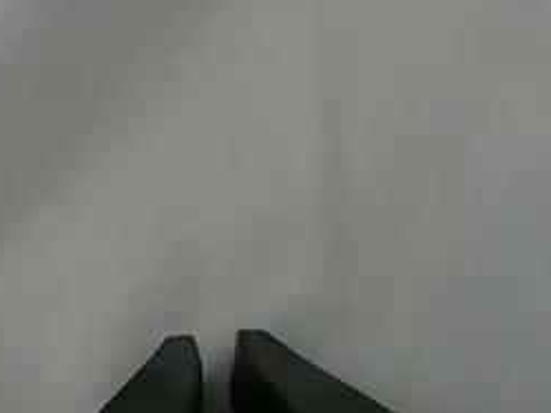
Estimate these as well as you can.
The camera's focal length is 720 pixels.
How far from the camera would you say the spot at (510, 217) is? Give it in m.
0.109 m
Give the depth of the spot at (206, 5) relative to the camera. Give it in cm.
13.0 cm
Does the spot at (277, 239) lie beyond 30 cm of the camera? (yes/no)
no
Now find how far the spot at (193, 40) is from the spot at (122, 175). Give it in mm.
27 mm
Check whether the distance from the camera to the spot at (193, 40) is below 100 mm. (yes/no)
no
